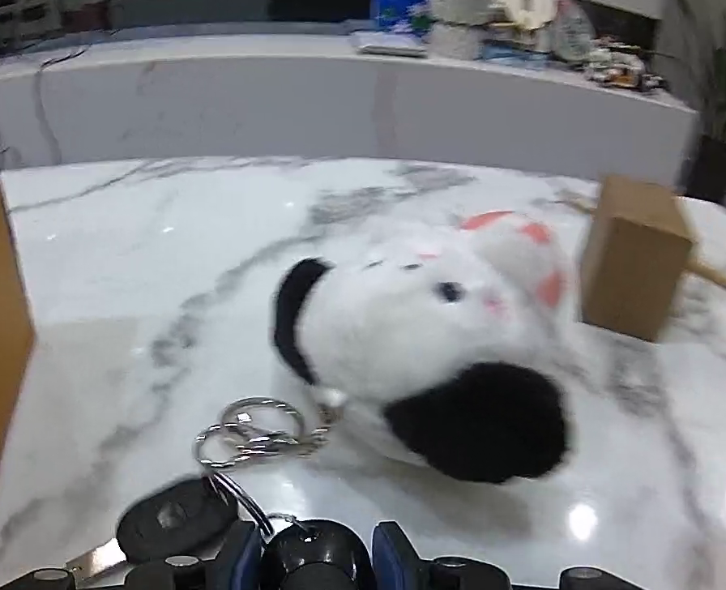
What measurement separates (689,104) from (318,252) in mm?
1560

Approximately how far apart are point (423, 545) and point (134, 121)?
124.0 cm

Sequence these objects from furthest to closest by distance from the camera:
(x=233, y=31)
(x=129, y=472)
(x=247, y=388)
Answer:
(x=233, y=31) → (x=247, y=388) → (x=129, y=472)

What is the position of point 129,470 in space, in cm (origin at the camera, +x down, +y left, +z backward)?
(5.7, 7.8, -18.5)

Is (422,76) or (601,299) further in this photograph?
(422,76)

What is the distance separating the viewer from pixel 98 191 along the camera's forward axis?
1.186 feet

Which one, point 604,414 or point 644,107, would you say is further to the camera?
point 644,107

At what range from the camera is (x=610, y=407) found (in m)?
0.233

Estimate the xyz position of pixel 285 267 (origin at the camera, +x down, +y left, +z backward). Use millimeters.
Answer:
(-14, 38, -296)

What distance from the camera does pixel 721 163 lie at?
1.390 metres

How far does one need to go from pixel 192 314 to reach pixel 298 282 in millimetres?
72

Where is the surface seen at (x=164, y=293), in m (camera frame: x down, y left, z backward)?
(-0.002, 0.091, -0.271)

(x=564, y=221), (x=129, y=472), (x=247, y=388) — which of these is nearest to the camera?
(x=129, y=472)

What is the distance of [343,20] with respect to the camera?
4.652 feet

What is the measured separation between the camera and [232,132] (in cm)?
125.5

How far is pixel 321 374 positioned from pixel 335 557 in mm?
62

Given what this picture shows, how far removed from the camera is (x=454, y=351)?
15.9 centimetres

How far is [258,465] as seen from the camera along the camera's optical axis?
0.192m

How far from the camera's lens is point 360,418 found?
0.171 metres

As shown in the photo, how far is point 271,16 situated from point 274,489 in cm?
144.2

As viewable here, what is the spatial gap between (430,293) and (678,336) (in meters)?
0.186

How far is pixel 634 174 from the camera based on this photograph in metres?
1.389

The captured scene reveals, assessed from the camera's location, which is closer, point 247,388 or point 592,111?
point 247,388
